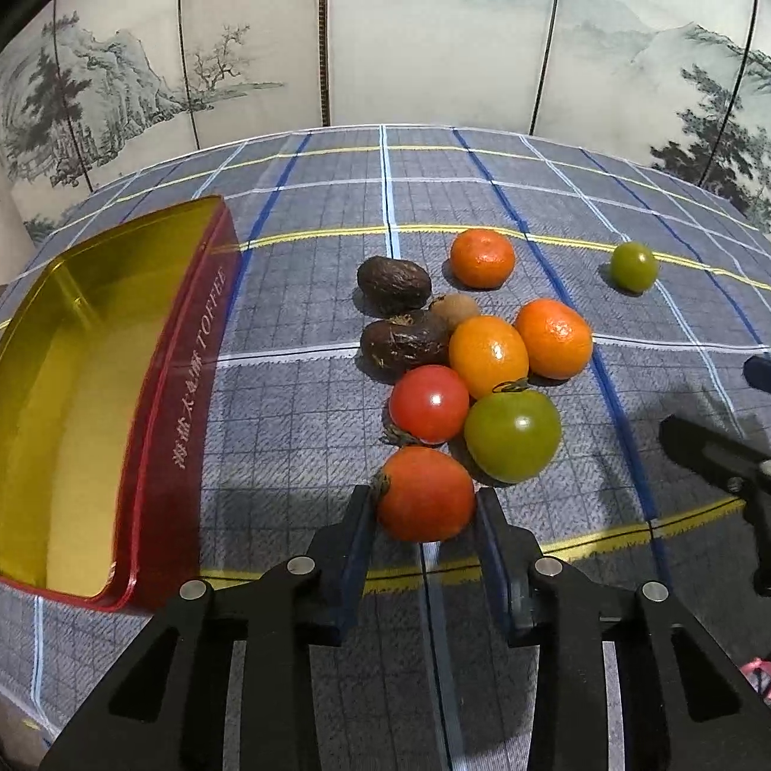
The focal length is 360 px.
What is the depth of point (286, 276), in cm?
20.8
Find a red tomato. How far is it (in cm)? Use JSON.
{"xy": [429, 402], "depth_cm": 13.4}
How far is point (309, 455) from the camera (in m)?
0.145
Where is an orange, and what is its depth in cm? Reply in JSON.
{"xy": [557, 335], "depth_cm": 15.2}
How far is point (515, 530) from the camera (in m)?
0.093
